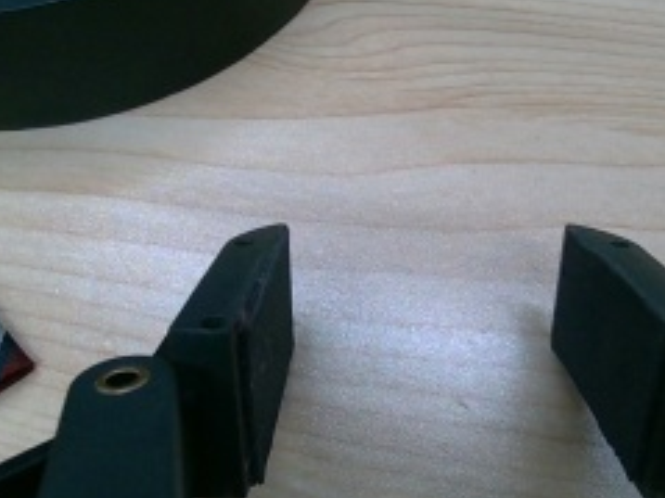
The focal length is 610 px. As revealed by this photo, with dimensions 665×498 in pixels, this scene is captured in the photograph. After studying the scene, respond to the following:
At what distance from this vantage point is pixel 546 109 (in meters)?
0.13

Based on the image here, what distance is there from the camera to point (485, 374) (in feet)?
0.34

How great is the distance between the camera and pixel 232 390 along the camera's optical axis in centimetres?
6.8

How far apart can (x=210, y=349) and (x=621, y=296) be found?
5.0 centimetres

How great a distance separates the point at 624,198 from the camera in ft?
0.40

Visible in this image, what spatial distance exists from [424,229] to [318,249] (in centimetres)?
2.1

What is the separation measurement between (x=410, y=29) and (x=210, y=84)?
5.1cm

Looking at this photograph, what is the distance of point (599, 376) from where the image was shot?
3.12 inches

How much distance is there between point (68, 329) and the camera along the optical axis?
11.4 centimetres

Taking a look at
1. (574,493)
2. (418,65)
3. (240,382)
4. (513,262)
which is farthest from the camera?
(418,65)

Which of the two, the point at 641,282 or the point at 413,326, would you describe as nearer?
the point at 641,282

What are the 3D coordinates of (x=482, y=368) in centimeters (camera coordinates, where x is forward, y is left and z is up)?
(10.6, -2.7, -2.1)

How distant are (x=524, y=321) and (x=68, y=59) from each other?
10.2cm

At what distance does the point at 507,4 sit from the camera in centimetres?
15.2

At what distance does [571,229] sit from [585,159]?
0.04 meters

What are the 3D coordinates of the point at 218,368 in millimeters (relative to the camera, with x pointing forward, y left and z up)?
(68, 12, -13)

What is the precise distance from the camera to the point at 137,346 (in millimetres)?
112

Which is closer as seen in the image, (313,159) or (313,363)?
(313,363)

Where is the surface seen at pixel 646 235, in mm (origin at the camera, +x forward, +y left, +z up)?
(117, -63, 3)

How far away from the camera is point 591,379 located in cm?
8.2

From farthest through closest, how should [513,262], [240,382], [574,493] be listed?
[513,262] → [574,493] → [240,382]

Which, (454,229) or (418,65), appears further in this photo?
(418,65)

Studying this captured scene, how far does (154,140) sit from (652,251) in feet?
0.35
